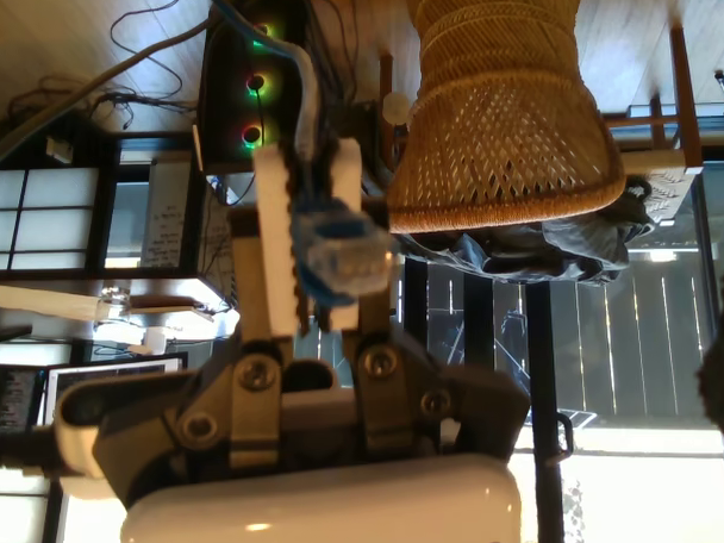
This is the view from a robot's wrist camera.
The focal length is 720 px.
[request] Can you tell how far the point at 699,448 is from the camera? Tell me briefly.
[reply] Estimated at 305 centimeters.
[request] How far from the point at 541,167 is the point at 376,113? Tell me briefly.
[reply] Best guess: 82 centimeters.
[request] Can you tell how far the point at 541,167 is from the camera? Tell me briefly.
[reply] 145 centimeters from the camera.
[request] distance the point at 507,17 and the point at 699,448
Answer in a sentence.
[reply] My estimate is 222 centimeters.
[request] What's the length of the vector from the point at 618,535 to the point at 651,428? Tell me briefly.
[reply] Just about 50 centimeters.
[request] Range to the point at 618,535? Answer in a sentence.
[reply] I'd say 315 centimeters.
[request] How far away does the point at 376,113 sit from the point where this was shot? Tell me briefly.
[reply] Close to 216 centimeters.
